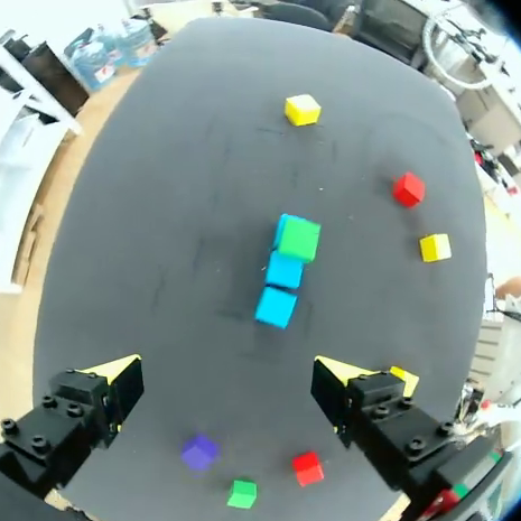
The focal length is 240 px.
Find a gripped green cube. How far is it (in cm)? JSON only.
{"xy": [299, 235], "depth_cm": 18.6}
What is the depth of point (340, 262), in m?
0.24
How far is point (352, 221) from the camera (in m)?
0.24
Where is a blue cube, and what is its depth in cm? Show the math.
Pixel: (277, 305)
Edges: (258, 302), (291, 313)
Size in pixels = sqrt((291 - 258)**2 + (313 - 302)**2) = 35 px
True size ~ 3.3 cm
Distance from the camera = focal length * true size / size in pixels = 240 * 3.3 / 35 = 22.6 cm
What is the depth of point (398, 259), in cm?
23.3
